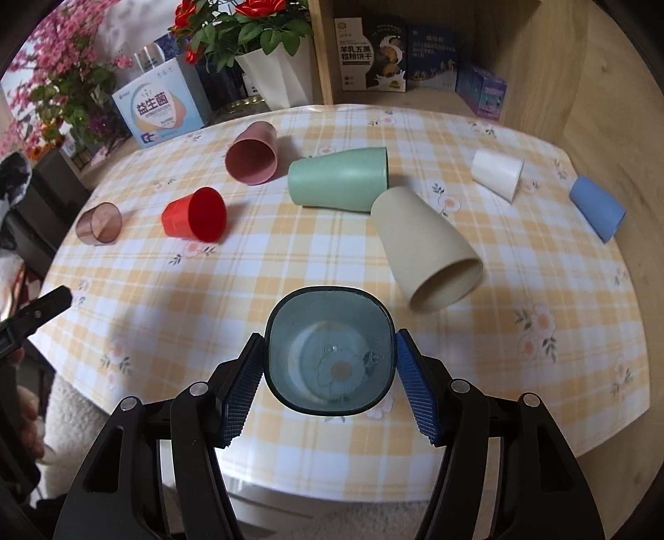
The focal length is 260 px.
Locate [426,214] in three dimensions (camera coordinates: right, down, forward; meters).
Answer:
(0.082, -0.051, 0.199)

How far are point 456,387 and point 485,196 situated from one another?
0.309 metres

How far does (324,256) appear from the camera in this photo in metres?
0.260

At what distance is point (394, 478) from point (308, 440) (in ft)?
0.250

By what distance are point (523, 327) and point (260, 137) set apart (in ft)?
1.219

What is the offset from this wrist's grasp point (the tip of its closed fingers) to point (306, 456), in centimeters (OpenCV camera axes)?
(-1.8, 10.6, 3.7)

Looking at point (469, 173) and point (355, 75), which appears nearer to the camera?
point (469, 173)

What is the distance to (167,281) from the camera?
26.8 cm

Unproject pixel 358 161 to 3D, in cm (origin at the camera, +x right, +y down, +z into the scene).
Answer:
(3.0, -11.3, 23.4)

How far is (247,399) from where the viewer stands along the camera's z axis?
0.086 metres

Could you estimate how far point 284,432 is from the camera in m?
0.178

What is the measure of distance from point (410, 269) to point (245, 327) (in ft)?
0.507

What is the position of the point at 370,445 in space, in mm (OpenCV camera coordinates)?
(33, 132, 167)

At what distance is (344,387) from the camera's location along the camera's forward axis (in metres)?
0.100

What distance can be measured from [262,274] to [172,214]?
134 mm

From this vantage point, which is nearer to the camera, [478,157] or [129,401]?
[129,401]

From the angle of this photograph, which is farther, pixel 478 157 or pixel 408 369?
pixel 478 157

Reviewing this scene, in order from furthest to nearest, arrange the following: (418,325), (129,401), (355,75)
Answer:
1. (355,75)
2. (418,325)
3. (129,401)

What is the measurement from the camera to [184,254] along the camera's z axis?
28.5cm

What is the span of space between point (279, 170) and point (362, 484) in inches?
15.13

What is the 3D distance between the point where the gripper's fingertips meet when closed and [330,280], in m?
0.120

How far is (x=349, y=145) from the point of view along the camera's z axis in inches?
14.34

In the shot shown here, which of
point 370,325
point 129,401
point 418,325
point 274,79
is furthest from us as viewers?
point 274,79

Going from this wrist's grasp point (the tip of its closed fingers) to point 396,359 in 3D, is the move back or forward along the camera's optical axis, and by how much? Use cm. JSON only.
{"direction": "back", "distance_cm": 2.2}

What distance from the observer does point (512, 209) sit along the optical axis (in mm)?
271

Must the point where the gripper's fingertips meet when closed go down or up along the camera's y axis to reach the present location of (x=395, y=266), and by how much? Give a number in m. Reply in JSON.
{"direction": "up", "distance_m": 0.044}

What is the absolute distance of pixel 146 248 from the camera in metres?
0.304
